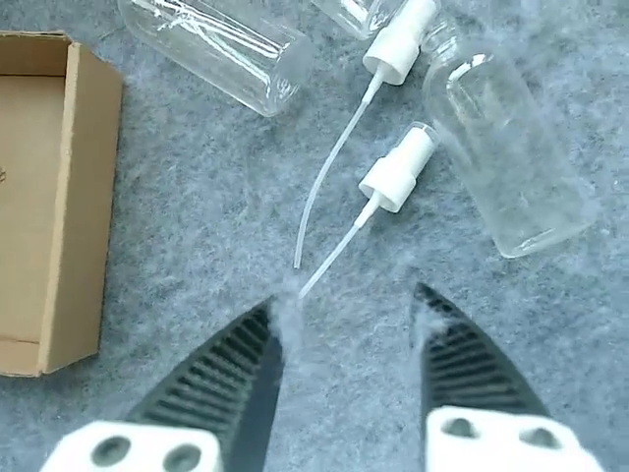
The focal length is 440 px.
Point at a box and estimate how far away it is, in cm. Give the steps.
Location: (60, 198)
Endpoints: (61, 33), (61, 368)
Apparent size = 368 - 33 = 335 px
Actual size ≈ 15.8 cm
Depth = focal length · actual size / apparent size = 440 · 15.8 / 335 = 20.8 cm
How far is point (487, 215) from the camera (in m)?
0.22
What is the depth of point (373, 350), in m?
0.22
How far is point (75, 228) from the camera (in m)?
0.22
